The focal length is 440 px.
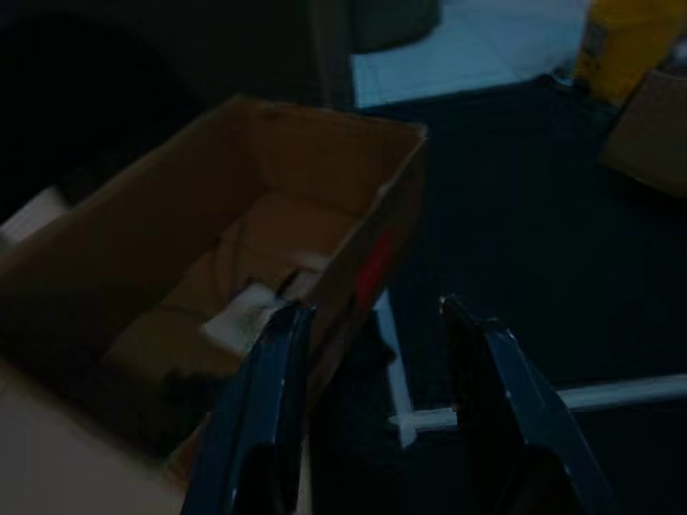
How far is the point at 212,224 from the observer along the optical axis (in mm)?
636

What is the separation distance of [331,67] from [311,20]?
0.248 ft

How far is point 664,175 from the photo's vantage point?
3.245ft

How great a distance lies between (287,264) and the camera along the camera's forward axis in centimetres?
60.8

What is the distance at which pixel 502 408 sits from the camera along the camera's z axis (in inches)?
2.83

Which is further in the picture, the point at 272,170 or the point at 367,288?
the point at 272,170

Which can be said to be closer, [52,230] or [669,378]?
[52,230]

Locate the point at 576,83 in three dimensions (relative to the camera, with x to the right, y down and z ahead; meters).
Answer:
(0.753, -0.574, 1.440)

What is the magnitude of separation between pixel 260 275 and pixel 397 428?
39.5 centimetres

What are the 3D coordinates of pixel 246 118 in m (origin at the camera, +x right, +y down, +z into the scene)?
(-0.146, -0.198, 0.626)

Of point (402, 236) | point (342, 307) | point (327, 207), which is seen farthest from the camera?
point (327, 207)

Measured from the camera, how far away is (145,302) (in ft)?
1.870

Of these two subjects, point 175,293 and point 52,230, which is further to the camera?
point 175,293

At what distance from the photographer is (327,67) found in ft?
2.297

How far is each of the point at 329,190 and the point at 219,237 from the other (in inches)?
7.03

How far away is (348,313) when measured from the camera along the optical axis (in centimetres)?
44.4

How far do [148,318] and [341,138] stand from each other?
34.4 cm

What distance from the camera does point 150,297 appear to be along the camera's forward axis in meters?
0.576

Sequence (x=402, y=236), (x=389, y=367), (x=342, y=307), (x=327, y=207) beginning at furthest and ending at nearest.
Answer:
1. (x=389, y=367)
2. (x=327, y=207)
3. (x=402, y=236)
4. (x=342, y=307)

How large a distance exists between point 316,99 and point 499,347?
28.17 inches

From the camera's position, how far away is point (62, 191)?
0.548 m

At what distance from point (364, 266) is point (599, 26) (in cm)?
131.7

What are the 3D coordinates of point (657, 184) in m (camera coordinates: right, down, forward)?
(0.711, -0.168, 1.007)
